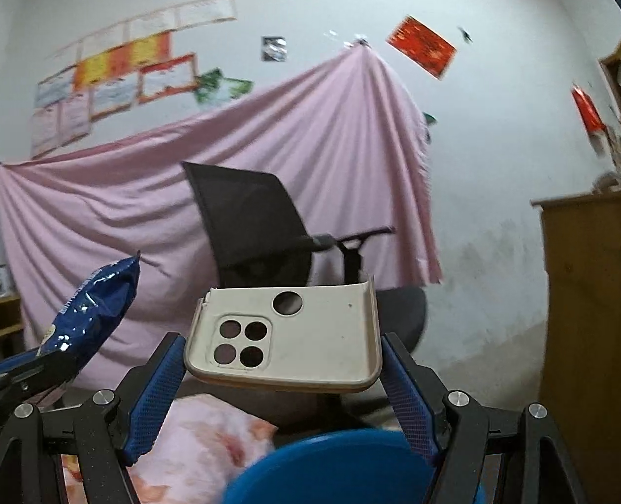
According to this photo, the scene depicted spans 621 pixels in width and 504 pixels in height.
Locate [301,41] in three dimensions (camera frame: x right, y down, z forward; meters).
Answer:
(-0.015, -0.971, 1.152)

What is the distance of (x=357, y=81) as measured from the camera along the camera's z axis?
1155 mm

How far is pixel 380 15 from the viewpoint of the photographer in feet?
3.983

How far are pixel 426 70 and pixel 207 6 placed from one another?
114.2 cm

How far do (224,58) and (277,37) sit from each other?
26.6 centimetres

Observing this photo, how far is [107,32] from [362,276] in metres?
1.763

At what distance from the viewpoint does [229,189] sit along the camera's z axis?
81.8 centimetres

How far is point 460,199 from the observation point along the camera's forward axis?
1.260 metres

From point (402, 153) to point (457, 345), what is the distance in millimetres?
895

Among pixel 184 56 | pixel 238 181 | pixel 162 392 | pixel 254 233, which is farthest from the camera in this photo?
pixel 184 56

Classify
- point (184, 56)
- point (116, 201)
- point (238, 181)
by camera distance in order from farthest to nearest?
point (184, 56)
point (116, 201)
point (238, 181)

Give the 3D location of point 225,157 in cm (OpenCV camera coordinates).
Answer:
(-31.5, -35.8, 107.3)

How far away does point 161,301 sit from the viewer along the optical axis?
3.294 feet

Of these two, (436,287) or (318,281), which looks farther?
(436,287)

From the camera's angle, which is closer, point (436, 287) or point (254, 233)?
point (254, 233)

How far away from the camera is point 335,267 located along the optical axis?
3.717ft

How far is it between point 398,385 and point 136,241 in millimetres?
1132

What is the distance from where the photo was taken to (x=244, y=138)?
1081 millimetres

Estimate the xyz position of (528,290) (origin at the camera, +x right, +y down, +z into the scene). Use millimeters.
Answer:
(1204, 203, 1337)

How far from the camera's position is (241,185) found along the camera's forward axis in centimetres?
87.7

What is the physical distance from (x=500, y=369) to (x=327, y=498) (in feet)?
3.853

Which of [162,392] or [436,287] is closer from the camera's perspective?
[162,392]

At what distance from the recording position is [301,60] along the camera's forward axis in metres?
1.151
